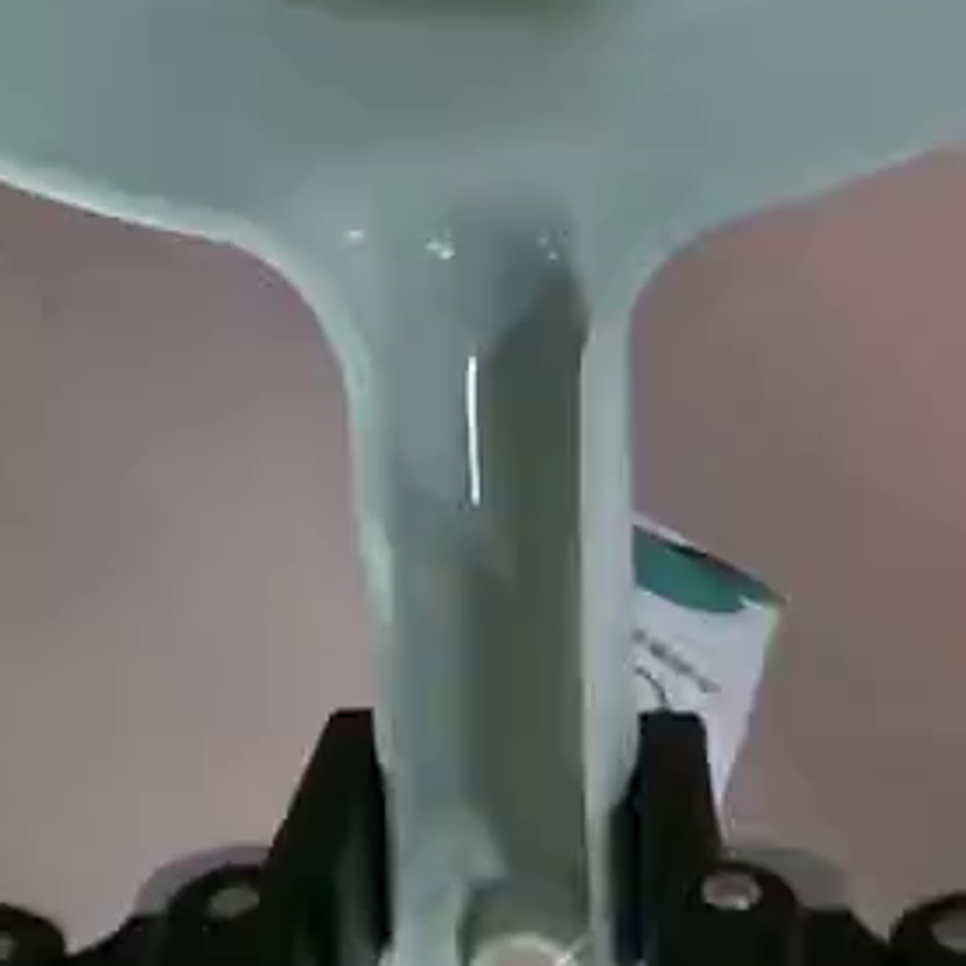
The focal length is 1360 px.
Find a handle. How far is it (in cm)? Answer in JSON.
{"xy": [481, 365], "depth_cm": 14.6}
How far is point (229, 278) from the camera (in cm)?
47.2
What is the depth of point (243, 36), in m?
0.186
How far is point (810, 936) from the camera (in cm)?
10.8
